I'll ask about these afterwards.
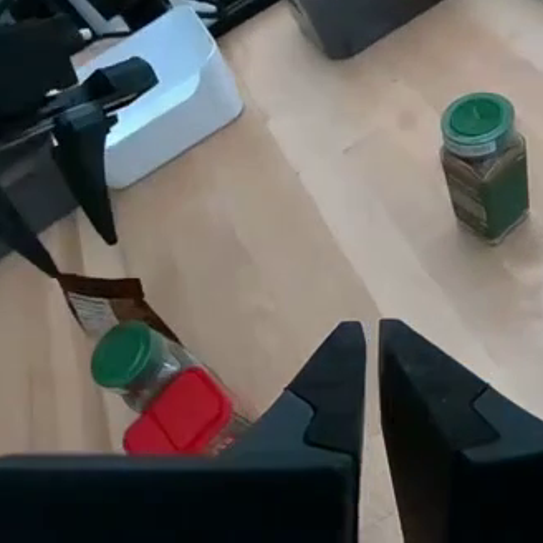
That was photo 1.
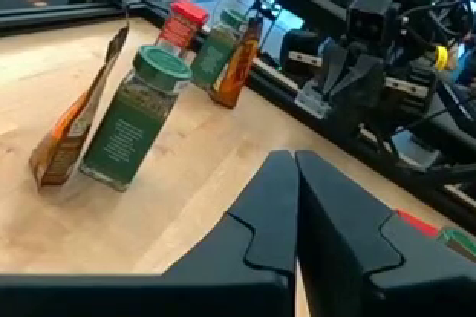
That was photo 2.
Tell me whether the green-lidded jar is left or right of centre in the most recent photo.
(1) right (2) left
2

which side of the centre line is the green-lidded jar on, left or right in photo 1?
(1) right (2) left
1

